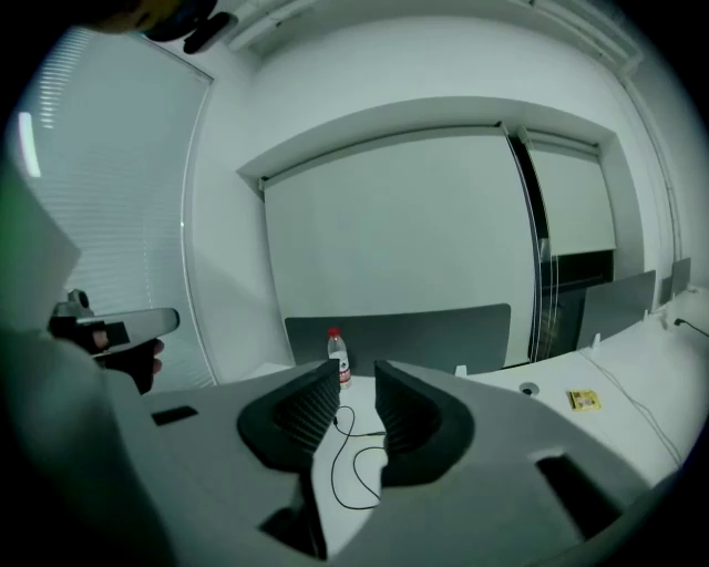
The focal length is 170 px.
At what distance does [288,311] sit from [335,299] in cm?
29.4

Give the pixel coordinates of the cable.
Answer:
(353, 462)

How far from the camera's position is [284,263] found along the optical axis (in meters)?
0.82

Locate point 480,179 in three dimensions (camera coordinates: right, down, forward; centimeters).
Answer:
(49.7, -40.1, 52.3)

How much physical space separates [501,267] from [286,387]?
2.578ft

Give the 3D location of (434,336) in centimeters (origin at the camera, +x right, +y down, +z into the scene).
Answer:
(24.3, 17.5, 47.6)

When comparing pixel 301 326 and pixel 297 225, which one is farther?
pixel 297 225

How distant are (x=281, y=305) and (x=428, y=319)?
0.73 meters

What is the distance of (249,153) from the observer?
2.077 feet

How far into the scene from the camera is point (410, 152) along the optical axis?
0.58 meters

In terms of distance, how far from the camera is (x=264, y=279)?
847 millimetres

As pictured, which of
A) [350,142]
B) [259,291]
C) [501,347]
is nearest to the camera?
[501,347]

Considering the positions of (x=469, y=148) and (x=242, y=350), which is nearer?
(x=469, y=148)

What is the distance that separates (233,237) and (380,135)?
0.82 metres

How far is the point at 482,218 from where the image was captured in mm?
546

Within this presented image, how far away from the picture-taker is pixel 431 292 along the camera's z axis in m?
0.64

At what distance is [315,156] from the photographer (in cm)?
71.1

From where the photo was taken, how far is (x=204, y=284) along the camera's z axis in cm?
53.6
